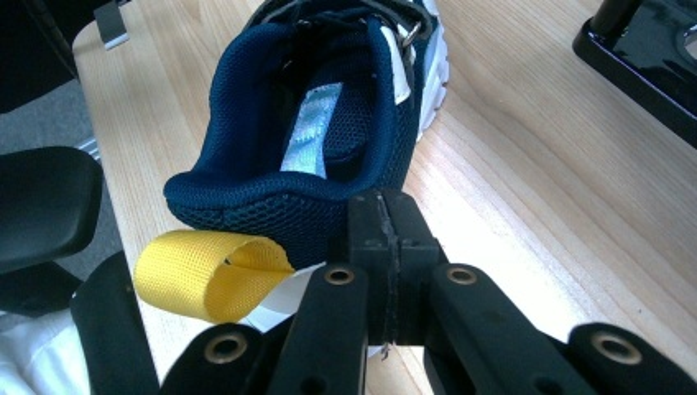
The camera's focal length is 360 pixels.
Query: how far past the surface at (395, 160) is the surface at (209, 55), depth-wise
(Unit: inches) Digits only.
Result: 5.0
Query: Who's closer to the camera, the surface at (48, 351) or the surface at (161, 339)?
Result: surface at (161, 339)
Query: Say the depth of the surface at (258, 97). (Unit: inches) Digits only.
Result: 6.1
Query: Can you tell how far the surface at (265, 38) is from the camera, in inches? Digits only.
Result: 5.7
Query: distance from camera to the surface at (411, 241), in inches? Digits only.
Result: 3.1
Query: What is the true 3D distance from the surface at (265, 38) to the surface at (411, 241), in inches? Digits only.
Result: 4.3
